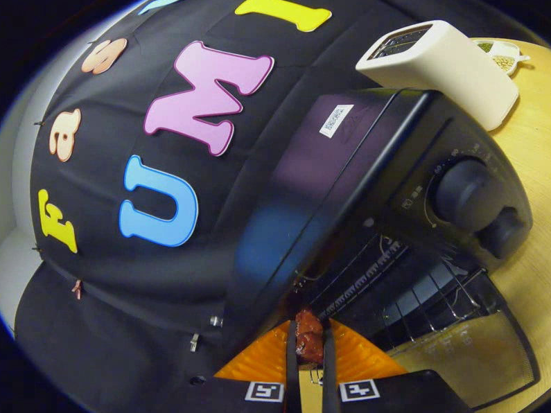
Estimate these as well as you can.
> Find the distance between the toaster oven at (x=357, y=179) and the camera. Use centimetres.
approx. 8.8 centimetres
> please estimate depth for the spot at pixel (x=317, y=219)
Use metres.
approx. 0.108 metres
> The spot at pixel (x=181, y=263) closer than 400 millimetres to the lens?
no
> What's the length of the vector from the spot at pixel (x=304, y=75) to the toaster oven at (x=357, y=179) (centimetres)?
approx. 61.0 centimetres
